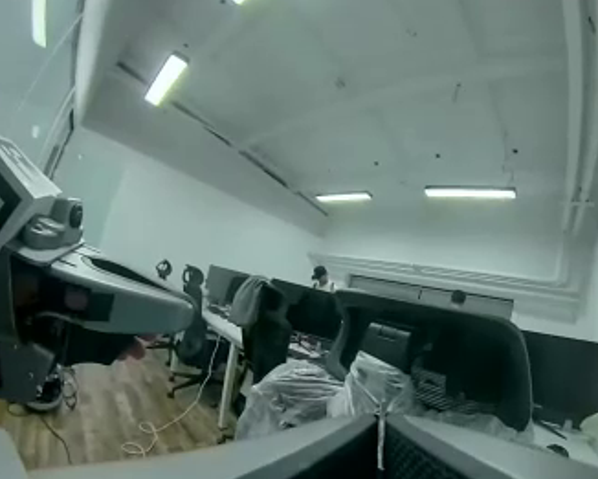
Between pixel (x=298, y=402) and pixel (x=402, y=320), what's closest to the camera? pixel (x=402, y=320)
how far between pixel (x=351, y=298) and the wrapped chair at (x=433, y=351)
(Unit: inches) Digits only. 6
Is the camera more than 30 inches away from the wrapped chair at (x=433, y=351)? no
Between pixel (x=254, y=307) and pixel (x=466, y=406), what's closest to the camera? pixel (x=466, y=406)
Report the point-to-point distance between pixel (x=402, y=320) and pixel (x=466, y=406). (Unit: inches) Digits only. 6
